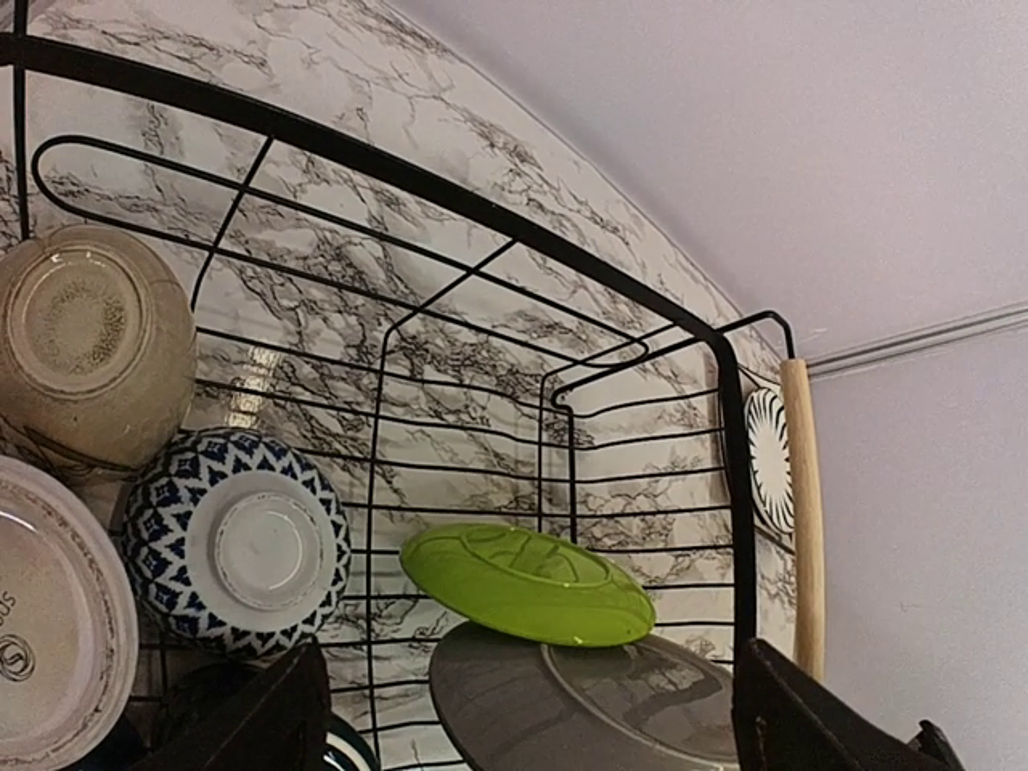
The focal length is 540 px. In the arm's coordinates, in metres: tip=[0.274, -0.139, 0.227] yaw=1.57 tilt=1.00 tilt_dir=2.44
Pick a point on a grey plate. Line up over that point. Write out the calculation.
Grey plate: pixel (522, 705)
Spot straight below the gripper: (276, 600)
Offset right in the image ≈ 0.071 m
Offset up in the image ≈ -0.038 m
Image right, in the arm's axes = (cos(yaw), sin(yaw)) = (cos(1.57), sin(1.57)) = (0.001, 1.000)
Image up, in the arm's axes = (-sin(yaw), cos(yaw)) = (-1.000, 0.001)
Move = offset right * image right + offset up * image up = 0.071 * (0.001, 1.000) + (-0.038) * (-1.000, 0.001) = (0.038, 0.071) m
New position = tip + move = (0.274, -0.139) + (0.038, 0.071) = (0.312, -0.068) m
Length of the move = sqrt(0.038^2 + 0.071^2) = 0.081 m
Already lined up (within 0.02 m)? 0.081 >= 0.02, so no
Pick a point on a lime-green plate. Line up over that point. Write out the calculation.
Lime-green plate: pixel (530, 585)
Spot straight below the gripper: (276, 600)
Offset right in the image ≈ 0.109 m
Offset up in the image ≈ 0.007 m
Image right, in the arm's axes = (cos(yaw), sin(yaw)) = (cos(1.57), sin(1.57)) = (0.001, 1.000)
Image up, in the arm's axes = (-sin(yaw), cos(yaw)) = (-1.000, 0.001)
Move = offset right * image right + offset up * image up = 0.109 * (0.001, 1.000) + 0.007 * (-1.000, 0.001) = (-0.007, 0.109) m
New position = tip + move = (0.274, -0.139) + (-0.007, 0.109) = (0.267, -0.030) m
Length of the move = sqrt((-0.007)^2 + 0.109^2) = 0.109 m
Already lined up (within 0.02 m)? 0.109 >= 0.02, so no
